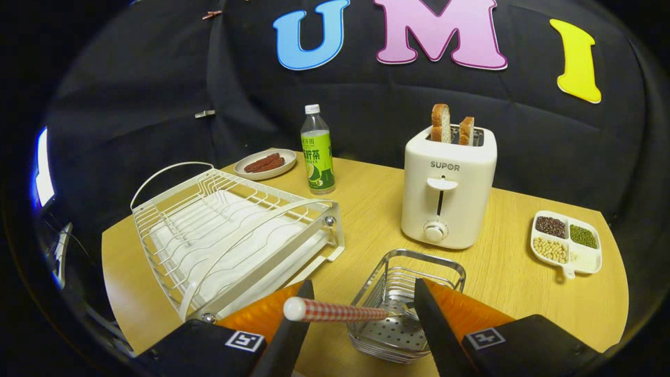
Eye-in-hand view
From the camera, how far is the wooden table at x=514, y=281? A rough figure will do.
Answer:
8 inches
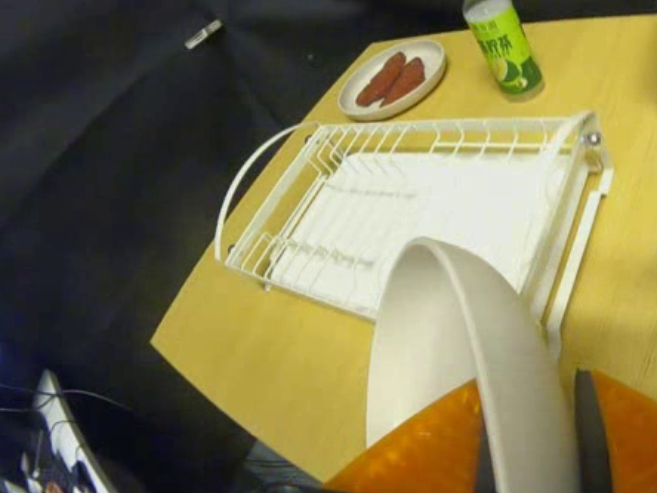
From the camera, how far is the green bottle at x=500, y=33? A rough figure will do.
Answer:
18 inches
